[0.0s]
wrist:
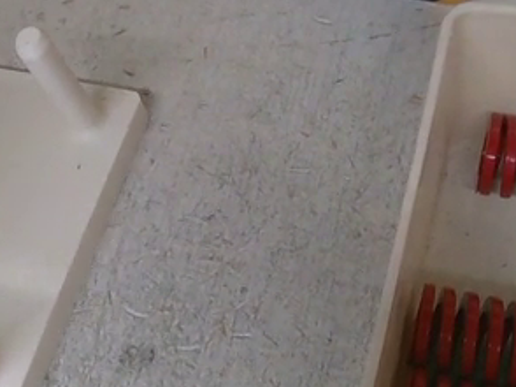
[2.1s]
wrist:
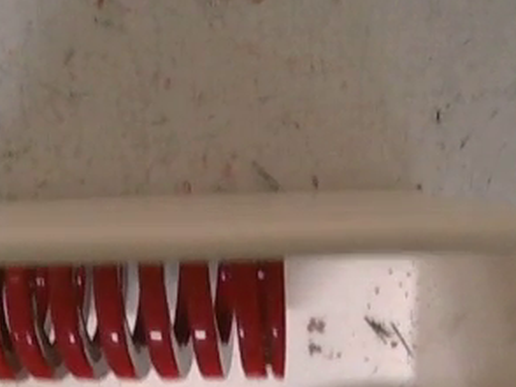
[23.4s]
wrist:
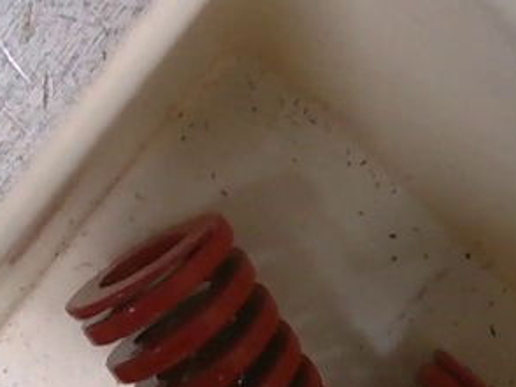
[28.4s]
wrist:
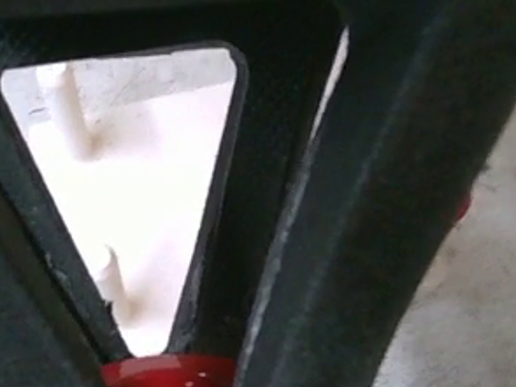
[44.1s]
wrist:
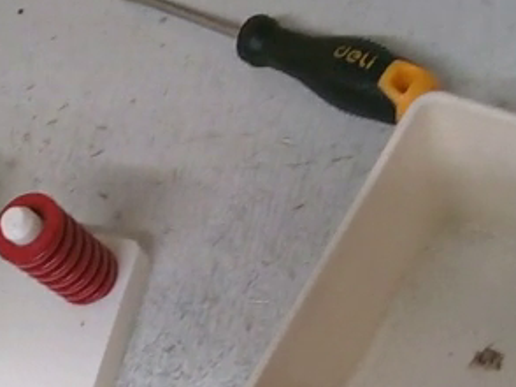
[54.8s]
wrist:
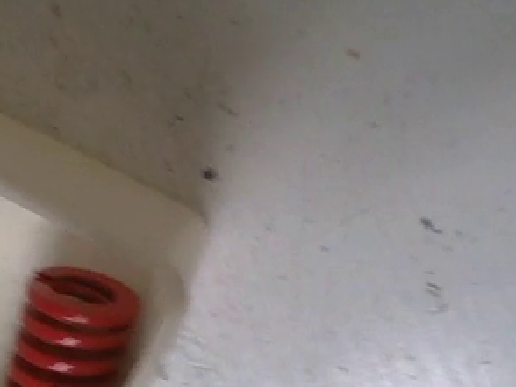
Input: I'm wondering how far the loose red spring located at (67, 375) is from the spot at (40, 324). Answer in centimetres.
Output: 1.5
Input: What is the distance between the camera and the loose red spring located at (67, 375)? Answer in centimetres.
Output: 16.9
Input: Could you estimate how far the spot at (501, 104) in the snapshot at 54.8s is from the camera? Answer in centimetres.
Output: 17.1
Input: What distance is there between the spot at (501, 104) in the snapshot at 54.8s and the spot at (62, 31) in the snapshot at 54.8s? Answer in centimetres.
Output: 11.0
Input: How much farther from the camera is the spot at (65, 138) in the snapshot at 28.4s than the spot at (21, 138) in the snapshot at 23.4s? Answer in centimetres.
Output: 18.2
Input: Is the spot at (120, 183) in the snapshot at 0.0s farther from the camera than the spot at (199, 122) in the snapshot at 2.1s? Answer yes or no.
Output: Yes.
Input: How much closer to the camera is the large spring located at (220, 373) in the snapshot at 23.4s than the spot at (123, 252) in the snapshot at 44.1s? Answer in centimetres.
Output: 19.3
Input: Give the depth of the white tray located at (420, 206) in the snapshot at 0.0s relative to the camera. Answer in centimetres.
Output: 22.1
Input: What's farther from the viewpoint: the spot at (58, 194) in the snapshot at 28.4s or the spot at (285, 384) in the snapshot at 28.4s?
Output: spot at (58, 194) in the snapshot at 28.4s
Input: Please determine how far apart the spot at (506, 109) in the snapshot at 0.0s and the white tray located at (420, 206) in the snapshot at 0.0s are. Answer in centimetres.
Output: 6.9
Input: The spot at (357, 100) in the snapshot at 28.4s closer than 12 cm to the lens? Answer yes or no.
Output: Yes.
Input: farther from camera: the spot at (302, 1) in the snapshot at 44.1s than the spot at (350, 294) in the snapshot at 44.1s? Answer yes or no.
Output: Yes.
